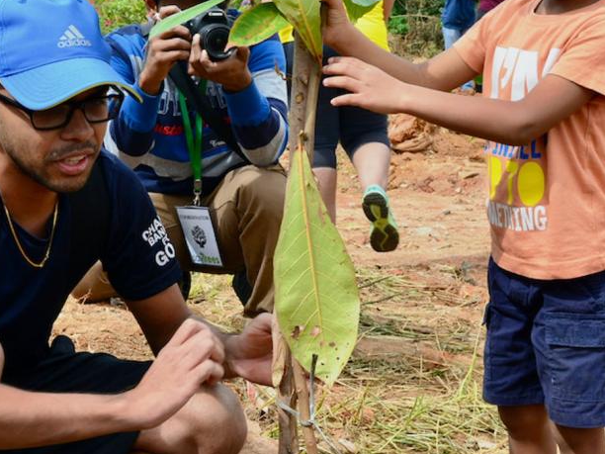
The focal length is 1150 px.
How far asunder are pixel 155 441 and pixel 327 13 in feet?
3.05

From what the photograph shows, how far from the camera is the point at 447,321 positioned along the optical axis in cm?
443

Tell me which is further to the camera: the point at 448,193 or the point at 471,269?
the point at 448,193

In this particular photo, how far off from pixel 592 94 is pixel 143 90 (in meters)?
1.41

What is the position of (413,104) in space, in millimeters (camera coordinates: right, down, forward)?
(175, -193, 1806)

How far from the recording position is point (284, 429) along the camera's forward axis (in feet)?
5.60

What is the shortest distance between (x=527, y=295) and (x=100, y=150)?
857 millimetres

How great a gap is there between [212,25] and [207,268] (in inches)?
38.7

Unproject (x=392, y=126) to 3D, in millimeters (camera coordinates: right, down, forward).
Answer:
(729, -813, 9263)

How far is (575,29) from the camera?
82.5 inches

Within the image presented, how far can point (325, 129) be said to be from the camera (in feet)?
13.3

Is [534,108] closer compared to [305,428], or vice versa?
[305,428]

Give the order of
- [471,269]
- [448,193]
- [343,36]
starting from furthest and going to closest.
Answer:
1. [448,193]
2. [471,269]
3. [343,36]

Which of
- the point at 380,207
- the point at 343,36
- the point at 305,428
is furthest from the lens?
the point at 380,207

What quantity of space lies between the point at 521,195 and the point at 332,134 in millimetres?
1922

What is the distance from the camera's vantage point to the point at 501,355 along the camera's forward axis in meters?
2.27

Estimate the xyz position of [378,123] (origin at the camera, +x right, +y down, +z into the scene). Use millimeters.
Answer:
(269, -370, 4094)

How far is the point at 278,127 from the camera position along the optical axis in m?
3.34

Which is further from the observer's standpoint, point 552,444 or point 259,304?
point 259,304

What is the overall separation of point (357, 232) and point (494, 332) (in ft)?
12.6

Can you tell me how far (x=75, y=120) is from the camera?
201 cm

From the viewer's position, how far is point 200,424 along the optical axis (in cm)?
220

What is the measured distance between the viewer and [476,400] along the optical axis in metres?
3.51
